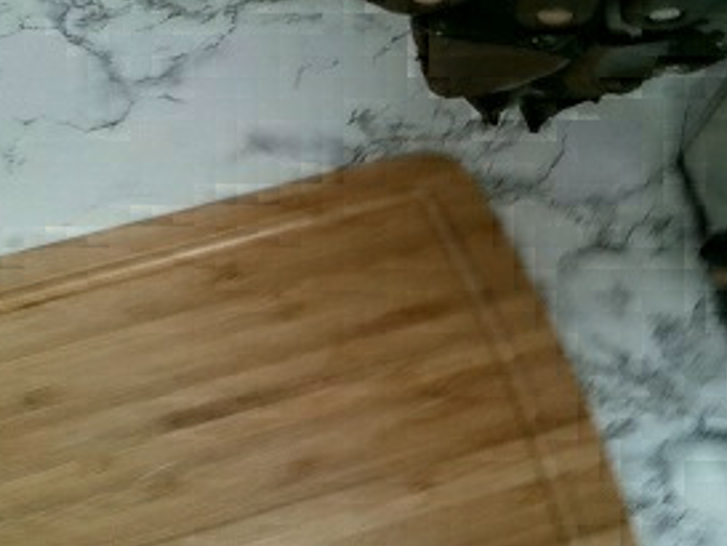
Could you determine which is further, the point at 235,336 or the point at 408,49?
the point at 408,49

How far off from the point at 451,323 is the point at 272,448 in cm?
8.1

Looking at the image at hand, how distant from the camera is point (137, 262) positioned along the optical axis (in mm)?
327

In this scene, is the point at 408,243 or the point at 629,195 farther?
the point at 629,195

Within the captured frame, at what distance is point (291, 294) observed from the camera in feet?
1.048

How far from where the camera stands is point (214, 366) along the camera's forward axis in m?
0.310

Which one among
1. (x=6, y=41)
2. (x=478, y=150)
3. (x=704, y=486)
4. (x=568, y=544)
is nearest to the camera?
(x=568, y=544)

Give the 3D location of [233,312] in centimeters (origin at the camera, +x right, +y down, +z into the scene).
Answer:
(-5.0, 1.5, 31.7)

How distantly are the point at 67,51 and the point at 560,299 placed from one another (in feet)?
0.839

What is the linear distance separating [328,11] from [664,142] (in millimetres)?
167

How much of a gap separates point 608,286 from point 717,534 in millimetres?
100

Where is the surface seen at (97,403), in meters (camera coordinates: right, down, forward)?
(-0.098, 0.048, 0.305)

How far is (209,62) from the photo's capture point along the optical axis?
1.262 ft

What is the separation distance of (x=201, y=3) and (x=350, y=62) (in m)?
0.082

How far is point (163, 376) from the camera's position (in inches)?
12.15

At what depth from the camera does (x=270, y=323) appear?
0.315 m

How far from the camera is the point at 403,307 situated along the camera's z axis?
317 millimetres

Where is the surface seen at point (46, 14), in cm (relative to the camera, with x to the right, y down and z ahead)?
(-15.5, -12.6, 40.1)

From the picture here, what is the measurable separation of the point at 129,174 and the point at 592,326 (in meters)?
0.208

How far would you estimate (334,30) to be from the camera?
0.388m

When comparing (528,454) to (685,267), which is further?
(685,267)

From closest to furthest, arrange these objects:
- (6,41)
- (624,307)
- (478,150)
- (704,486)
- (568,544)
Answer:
(568,544) < (704,486) < (624,307) < (478,150) < (6,41)

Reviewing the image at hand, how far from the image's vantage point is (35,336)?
316mm
